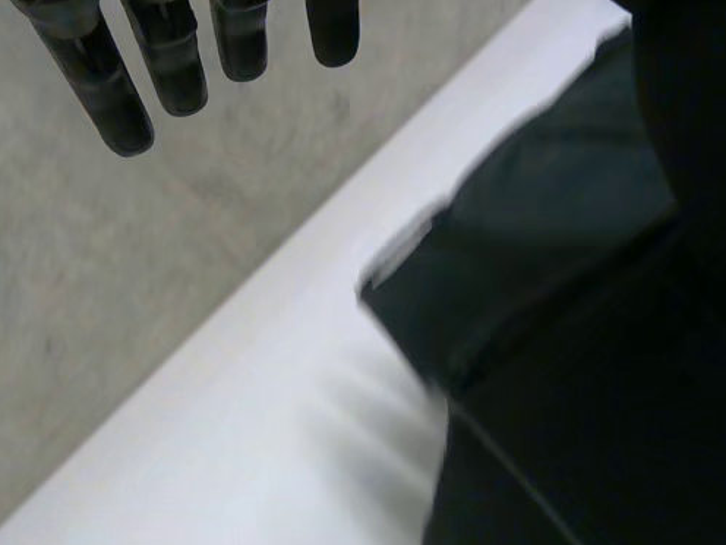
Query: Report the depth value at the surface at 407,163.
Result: ~0.594 m
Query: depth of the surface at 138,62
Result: ~0.592 m
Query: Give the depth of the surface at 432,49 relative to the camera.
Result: ~0.746 m
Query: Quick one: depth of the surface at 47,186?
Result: ~0.569 m
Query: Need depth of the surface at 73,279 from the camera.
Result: ~0.588 m
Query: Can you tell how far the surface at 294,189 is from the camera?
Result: ~0.684 m
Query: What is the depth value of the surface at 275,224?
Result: ~0.678 m
